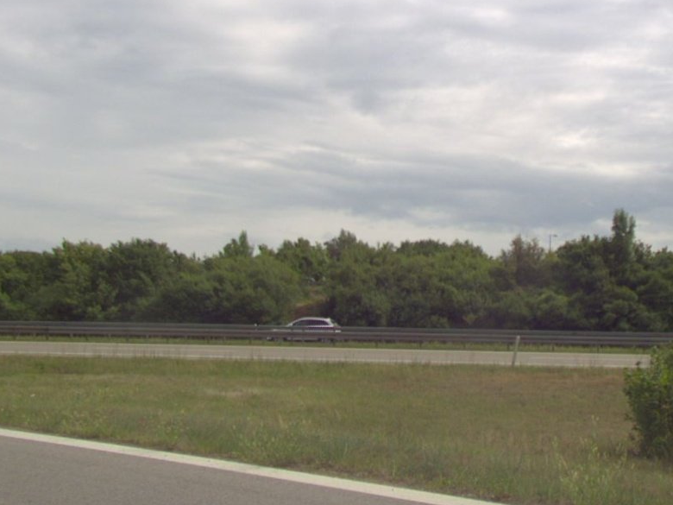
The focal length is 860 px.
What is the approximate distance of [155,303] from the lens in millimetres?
61083

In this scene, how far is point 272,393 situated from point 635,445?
28.1ft

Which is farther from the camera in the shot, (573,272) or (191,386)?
(573,272)

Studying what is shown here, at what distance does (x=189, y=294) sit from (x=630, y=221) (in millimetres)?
31373

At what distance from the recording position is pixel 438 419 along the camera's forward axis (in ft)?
60.3

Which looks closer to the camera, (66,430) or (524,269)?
(66,430)

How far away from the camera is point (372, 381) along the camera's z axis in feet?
79.7

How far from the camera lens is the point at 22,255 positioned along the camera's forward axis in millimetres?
70917

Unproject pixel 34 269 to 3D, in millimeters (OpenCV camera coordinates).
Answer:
(-22884, 1364, 66824)

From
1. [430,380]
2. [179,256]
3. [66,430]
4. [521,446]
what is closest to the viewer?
[66,430]

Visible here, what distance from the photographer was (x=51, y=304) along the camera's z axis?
6142cm

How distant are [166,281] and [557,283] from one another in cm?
2756

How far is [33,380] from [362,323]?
26.5 meters

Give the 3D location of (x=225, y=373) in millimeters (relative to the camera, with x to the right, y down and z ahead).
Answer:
(-3297, 3551, 25936)

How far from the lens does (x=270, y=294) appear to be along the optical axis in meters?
61.8

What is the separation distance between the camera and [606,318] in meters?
54.6

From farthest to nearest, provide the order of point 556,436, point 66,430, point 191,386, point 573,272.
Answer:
point 573,272 > point 191,386 > point 556,436 > point 66,430

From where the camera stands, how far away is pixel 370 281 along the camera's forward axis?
208 ft

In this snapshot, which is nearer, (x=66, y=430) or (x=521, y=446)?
(x=66, y=430)

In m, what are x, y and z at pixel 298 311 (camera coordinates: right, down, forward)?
(-2.80, 4.35, 64.78)

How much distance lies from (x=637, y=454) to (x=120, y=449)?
30.2 feet

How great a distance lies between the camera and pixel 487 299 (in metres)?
59.5

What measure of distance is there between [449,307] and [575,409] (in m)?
37.4
